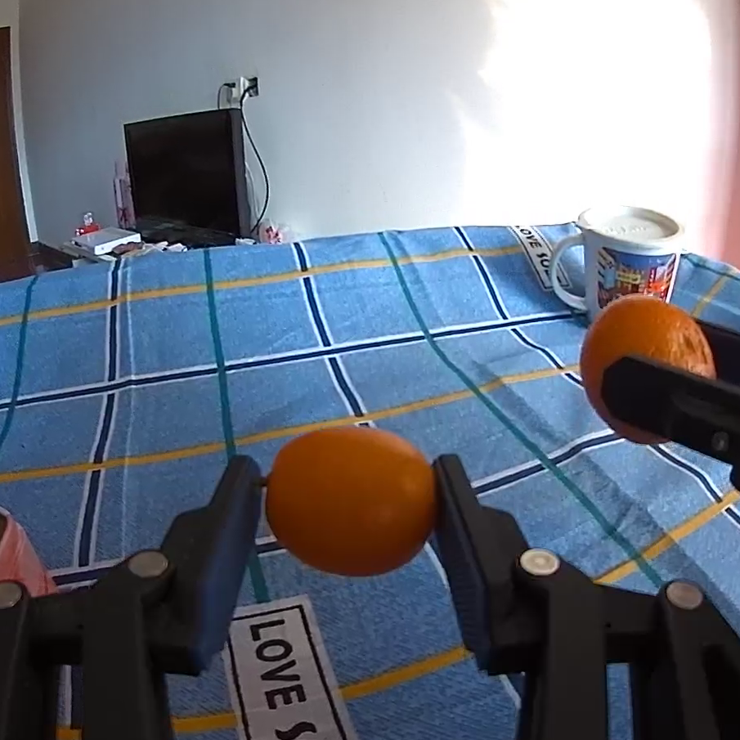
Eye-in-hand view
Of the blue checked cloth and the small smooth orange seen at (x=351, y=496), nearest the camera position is the small smooth orange.
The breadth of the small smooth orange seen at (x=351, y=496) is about 4 cm.
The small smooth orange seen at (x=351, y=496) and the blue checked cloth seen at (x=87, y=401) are 27 cm apart.
